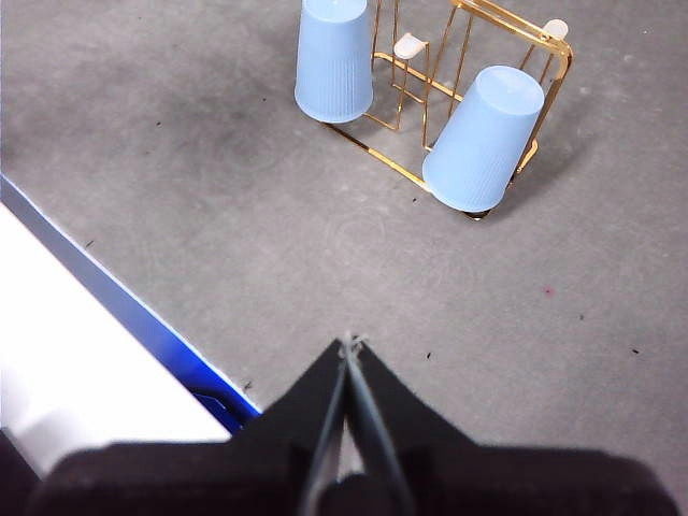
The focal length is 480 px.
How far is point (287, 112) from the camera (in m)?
0.549
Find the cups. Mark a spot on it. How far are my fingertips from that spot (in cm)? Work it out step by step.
Where the fingertips would meet: at (352, 349), depth ≈ 13.4 cm
Cups: at (334, 58), depth ≈ 43.0 cm
Forward = object depth − fingertip depth = 43.0 − 13.4 = 29.6 cm
Right of the fingertips ≈ -1.6 cm
Down from the fingertips ≈ -20.1 cm
Total distance = √(forward² + right² + down²) = √(29.6² + (-1.6)² + (-20.1)²) = 35.8 cm
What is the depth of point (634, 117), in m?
0.552
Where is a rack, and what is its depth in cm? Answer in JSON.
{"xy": [506, 23], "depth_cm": 37.0}
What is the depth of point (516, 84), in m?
0.377
